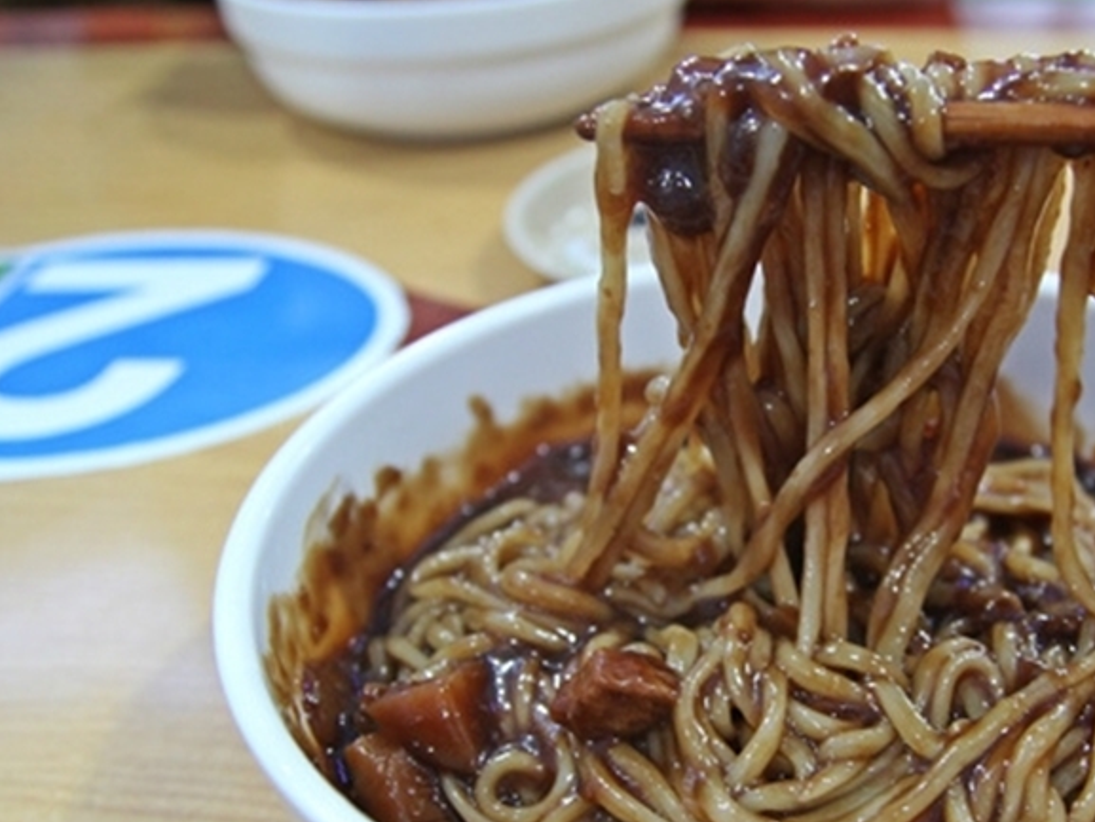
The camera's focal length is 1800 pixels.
> Please report the distance between the lens and the white plate. Give it in metres.
0.504
> If I'm looking through this camera, how far away is the diced meat chunk seen at 405,800 (metres)?
0.281
